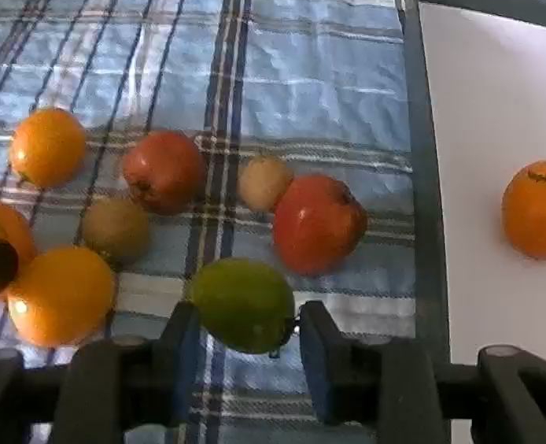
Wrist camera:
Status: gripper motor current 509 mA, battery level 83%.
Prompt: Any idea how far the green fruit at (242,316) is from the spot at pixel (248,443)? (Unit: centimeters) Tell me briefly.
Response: Just about 5.3 centimeters.

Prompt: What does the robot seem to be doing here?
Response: Picking up or sorting fruit

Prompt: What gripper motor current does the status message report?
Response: The gripper motor current is reported as 509 mA.

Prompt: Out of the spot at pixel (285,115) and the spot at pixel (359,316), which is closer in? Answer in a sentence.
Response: The spot at pixel (359,316) is closest.

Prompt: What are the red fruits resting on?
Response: A blue checked cloth

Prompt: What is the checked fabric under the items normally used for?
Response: A cloth like that is normally used to cover a table.

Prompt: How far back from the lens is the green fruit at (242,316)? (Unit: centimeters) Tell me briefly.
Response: 14.6 centimeters from the camera.

